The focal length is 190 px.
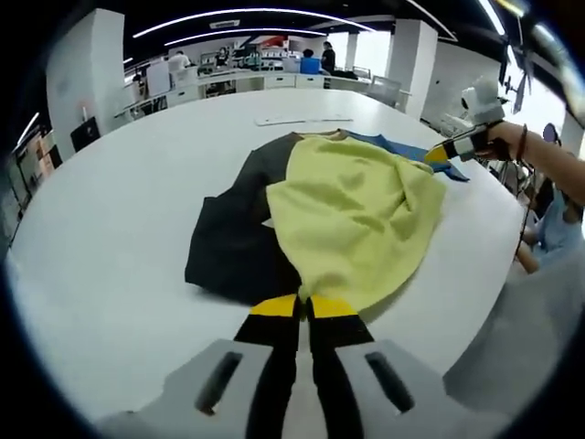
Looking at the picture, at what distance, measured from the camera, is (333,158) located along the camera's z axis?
0.31 metres

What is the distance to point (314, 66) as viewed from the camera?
6.667 ft

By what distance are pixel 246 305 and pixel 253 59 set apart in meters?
5.99

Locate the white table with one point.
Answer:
(119, 201)

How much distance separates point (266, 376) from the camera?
0.155ft

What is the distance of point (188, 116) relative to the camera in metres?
0.54

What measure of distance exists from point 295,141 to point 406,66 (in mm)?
4557

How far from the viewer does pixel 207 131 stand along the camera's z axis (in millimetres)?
420

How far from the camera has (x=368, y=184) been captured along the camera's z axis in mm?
262

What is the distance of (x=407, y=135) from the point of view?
1.640 ft

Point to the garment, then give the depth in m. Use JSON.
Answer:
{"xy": [352, 215], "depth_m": 0.203}

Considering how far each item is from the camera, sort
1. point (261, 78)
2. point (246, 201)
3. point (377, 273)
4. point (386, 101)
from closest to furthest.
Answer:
1. point (377, 273)
2. point (246, 201)
3. point (261, 78)
4. point (386, 101)

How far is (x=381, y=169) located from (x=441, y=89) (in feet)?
17.56

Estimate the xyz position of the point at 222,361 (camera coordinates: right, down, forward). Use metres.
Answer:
(-0.028, 0.052, 0.050)

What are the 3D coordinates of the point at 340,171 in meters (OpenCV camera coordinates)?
(0.059, -0.065, 0.277)

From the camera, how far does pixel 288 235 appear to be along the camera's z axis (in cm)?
15.2

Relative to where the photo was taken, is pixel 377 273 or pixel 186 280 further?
pixel 377 273

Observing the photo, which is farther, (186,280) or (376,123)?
(376,123)

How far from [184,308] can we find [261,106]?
0.65m
